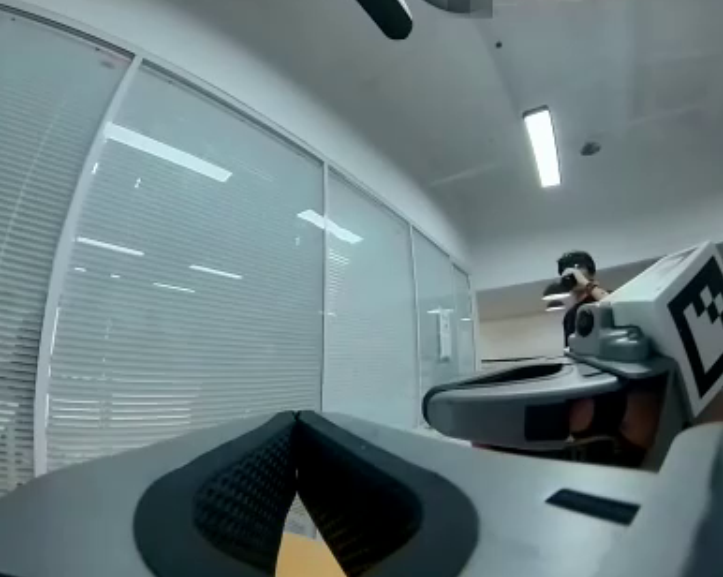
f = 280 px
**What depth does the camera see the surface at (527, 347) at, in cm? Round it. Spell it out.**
Four hundred seventy-five centimetres.

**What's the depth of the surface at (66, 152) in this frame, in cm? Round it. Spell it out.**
Fifty-one centimetres.

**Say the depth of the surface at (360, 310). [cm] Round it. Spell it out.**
One hundred seventy-six centimetres.

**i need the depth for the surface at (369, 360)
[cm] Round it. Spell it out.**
One hundred seventy-nine centimetres.

